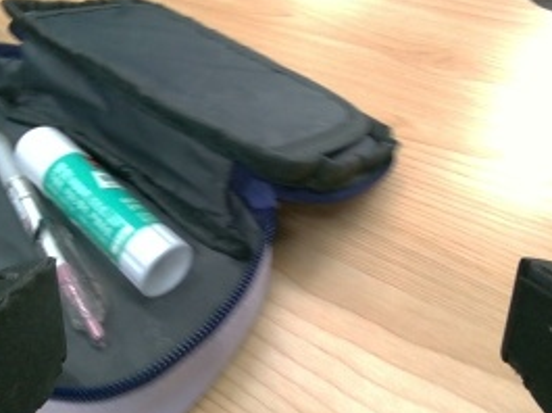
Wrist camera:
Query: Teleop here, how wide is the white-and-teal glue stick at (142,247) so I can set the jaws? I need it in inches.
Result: 0.9 in.
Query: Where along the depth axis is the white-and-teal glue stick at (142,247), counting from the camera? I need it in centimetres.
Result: 16.6 cm.
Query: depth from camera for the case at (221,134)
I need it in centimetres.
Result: 16.8 cm.
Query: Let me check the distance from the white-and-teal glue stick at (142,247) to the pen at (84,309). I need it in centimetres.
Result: 3.8 cm.
